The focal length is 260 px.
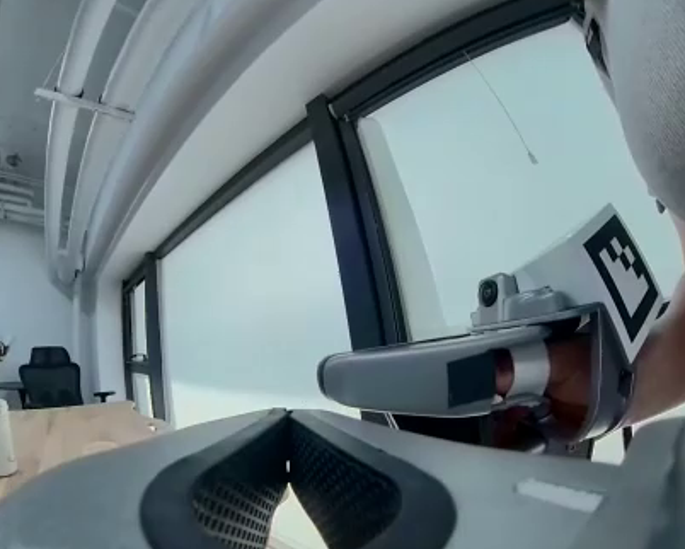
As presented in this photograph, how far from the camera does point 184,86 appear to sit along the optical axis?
0.738 m

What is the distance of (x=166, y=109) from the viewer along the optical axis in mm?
802

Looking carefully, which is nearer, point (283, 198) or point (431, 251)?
point (431, 251)

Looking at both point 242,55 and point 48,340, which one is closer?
point 242,55

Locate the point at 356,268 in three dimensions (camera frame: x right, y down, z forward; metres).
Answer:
(0.038, -0.016, 0.668)

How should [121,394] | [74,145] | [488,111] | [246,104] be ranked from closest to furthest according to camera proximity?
1. [488,111]
2. [246,104]
3. [74,145]
4. [121,394]

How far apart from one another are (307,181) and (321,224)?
0.191m

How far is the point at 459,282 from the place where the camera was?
644mm

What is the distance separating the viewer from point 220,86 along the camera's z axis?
0.691 m

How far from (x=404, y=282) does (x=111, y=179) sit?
1.628m

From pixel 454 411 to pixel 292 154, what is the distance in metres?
1.075

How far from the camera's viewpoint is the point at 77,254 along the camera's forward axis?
167.2 cm

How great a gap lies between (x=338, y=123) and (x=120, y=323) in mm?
2710

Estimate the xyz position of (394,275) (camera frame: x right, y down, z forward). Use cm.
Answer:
(13.4, 0.2, 67.0)

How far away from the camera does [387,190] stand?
0.734 metres

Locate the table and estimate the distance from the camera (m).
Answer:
(75,439), 0.465 m

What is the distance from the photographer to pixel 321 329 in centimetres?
84.3

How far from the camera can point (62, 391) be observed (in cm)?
114.0
